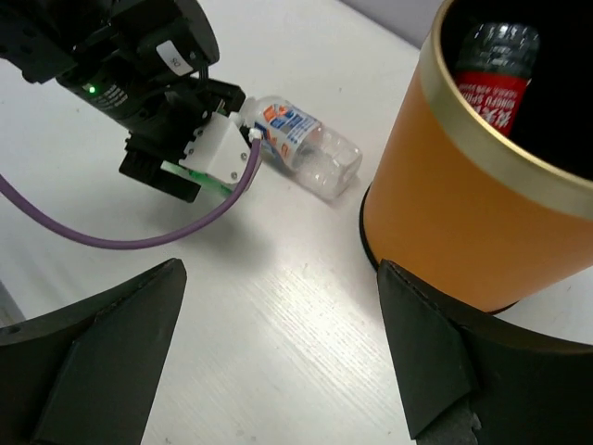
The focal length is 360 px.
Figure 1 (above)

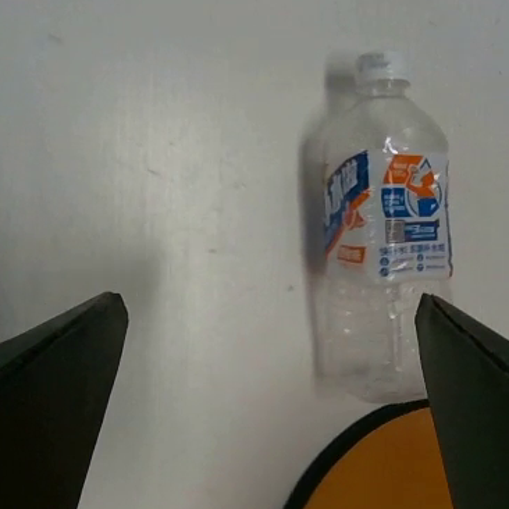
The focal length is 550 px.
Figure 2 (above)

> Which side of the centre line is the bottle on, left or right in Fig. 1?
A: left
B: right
B
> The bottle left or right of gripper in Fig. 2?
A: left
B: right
B
